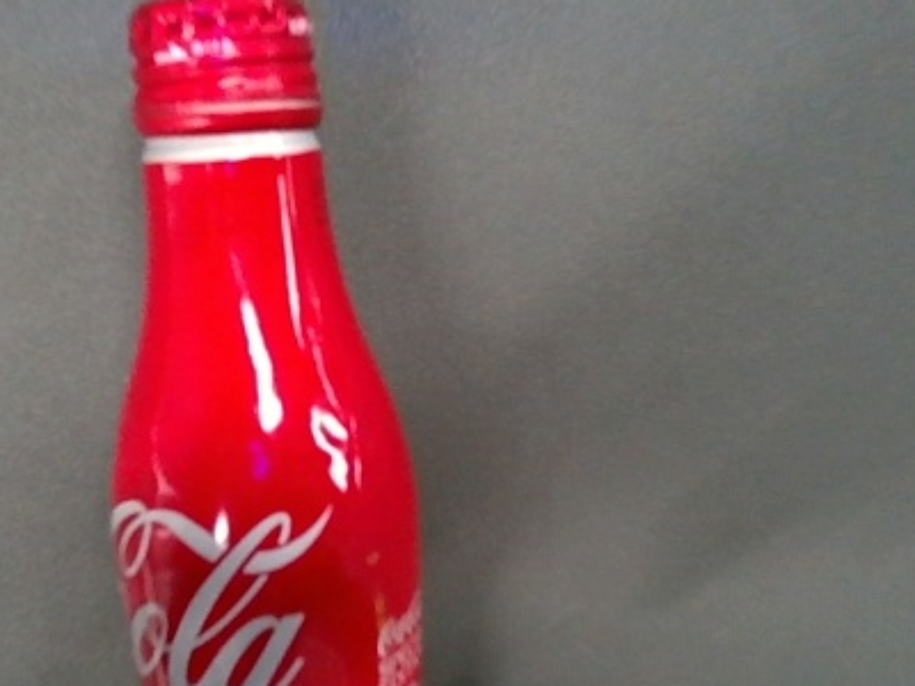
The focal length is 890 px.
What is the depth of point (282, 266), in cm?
12.3
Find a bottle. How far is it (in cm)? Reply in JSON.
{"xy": [273, 543], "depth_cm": 12.3}
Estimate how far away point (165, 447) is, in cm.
12.5
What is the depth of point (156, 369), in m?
0.127
